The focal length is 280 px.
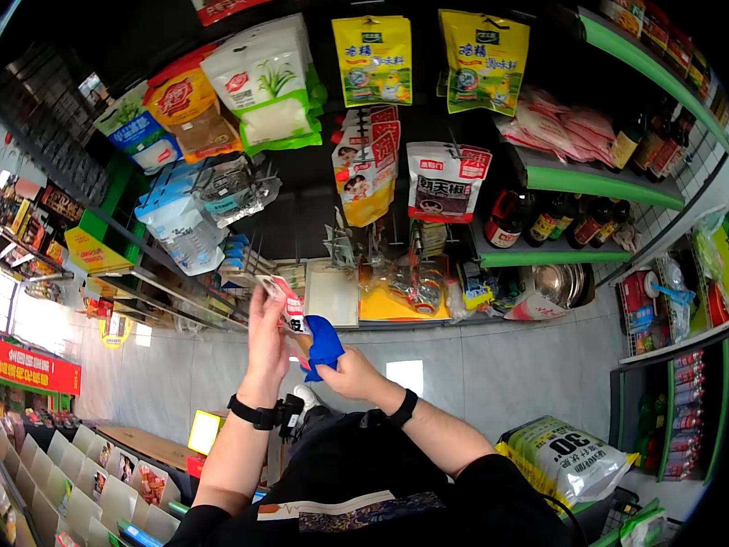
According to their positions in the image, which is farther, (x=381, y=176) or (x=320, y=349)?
(x=381, y=176)

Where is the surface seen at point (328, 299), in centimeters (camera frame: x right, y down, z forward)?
(-16.8, 12.3, 129.4)

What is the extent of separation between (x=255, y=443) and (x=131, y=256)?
58.8 centimetres

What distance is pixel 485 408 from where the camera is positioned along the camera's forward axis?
1.18 metres

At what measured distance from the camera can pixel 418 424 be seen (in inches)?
14.35

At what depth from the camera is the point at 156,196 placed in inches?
20.93

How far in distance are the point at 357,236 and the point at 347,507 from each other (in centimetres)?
87.8

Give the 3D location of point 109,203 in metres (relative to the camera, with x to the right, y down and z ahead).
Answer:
(-0.601, -0.171, 0.441)

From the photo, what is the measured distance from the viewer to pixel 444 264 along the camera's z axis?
1261 millimetres

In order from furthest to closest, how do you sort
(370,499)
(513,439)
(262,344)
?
1. (513,439)
2. (262,344)
3. (370,499)

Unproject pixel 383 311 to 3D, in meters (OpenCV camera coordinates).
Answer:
(0.087, 0.169, 1.252)

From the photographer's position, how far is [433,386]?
4.215 feet

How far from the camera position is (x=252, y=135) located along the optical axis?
406 millimetres

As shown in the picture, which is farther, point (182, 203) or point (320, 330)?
point (182, 203)

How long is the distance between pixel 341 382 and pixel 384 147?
1.475 feet

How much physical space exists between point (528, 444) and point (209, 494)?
1.21 metres

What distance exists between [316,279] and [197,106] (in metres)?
1.04

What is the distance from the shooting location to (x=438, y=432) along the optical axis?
355 millimetres

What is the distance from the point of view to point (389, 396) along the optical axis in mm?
375

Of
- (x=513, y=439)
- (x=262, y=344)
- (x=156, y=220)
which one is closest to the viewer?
(x=262, y=344)

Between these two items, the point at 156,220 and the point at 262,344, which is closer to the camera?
the point at 262,344

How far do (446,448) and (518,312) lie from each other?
93.2 centimetres

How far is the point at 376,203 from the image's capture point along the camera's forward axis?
65.2 cm
